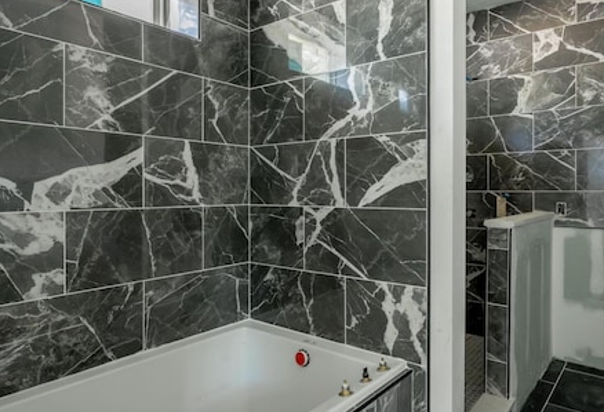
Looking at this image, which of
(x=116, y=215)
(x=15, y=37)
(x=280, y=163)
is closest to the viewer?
(x=15, y=37)

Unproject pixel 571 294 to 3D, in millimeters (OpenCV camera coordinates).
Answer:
(1967, 642, 2897)

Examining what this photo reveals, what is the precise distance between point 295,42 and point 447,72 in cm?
76

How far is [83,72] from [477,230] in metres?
2.76

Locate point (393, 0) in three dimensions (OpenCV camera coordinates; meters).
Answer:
(0.36, -0.80, 1.58)

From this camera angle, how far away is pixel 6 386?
4.56ft

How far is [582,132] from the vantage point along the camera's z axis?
2827 millimetres

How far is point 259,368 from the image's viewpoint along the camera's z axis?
1.95 m

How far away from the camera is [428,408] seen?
157 centimetres

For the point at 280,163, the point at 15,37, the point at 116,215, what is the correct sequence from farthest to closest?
1. the point at 280,163
2. the point at 116,215
3. the point at 15,37

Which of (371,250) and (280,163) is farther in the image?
(280,163)

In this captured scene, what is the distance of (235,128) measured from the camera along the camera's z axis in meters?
2.05

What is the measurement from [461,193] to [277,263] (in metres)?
0.94

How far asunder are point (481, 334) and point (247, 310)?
1.71m

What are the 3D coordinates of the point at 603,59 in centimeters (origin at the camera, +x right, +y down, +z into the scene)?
(211, -102, 276)

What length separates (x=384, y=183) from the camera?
5.34ft

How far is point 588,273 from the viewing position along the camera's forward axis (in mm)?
2822

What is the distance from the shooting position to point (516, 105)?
3.15 m

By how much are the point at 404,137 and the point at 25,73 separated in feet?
4.35

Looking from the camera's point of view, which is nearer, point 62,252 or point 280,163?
point 62,252

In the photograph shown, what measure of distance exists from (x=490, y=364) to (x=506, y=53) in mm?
2393

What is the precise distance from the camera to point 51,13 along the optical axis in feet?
4.78
